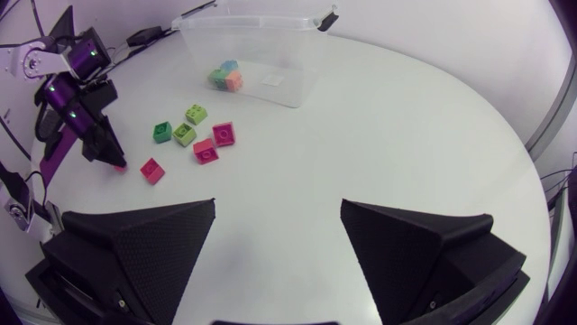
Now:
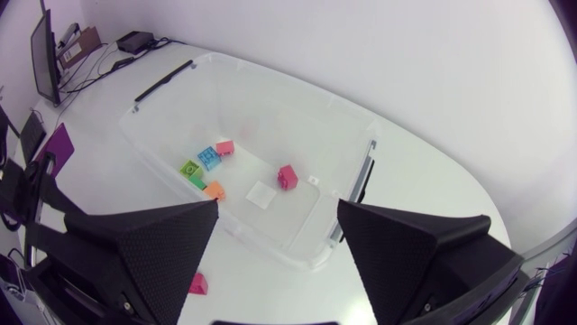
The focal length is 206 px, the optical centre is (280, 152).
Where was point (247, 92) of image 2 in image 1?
[253, 13]
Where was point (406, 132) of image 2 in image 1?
[380, 47]
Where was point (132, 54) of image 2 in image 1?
[144, 44]
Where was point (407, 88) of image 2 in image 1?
[370, 13]
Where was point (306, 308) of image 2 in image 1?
[327, 141]
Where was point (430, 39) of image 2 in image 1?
out of view
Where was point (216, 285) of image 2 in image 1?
[242, 136]
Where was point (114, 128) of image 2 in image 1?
[141, 81]
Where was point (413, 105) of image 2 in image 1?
[378, 25]
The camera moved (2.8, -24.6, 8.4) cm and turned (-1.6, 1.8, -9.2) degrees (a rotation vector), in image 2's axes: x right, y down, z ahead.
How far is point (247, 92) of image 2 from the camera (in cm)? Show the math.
Same point in image 1: (253, 13)
Lens distortion: too large to triangulate
Depth by eye: about 29.8 cm
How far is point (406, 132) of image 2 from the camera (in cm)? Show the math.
Same point in image 1: (380, 47)
Lens distortion: too large to triangulate
Depth by eye: about 46.2 cm
